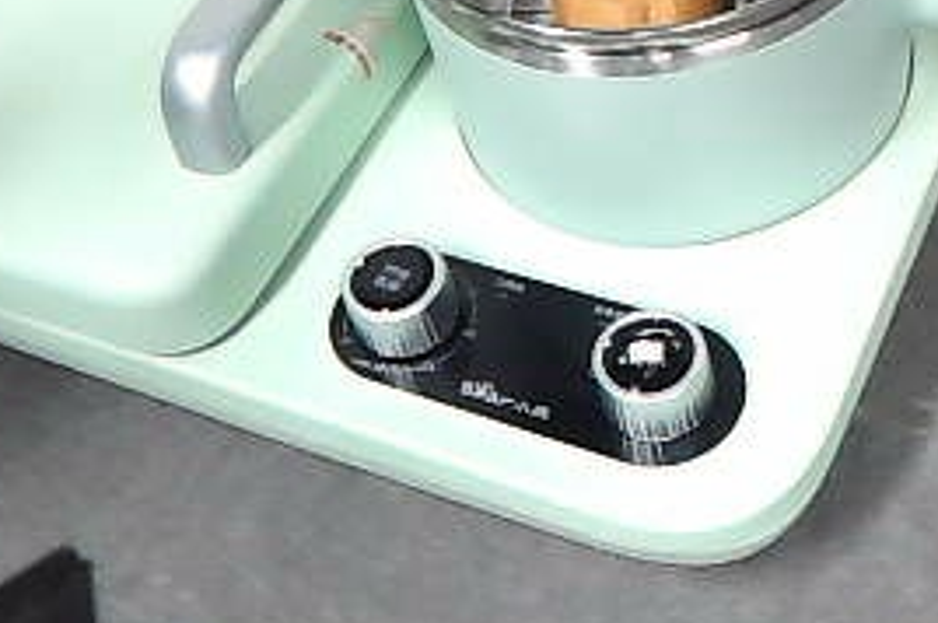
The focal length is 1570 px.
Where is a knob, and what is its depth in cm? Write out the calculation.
Pixel: (652, 355)
Endpoints: (630, 313), (682, 436)
Apparent size = √((682 - 630)² + (436 - 313)²) = 134 px
Actual size ≈ 3.8 cm
Distance = focal length × actual size / apparent size = 1570 × 3.8 / 134 = 44.5 cm
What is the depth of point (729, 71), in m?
0.432
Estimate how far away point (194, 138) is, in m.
0.493
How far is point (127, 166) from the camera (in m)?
0.512
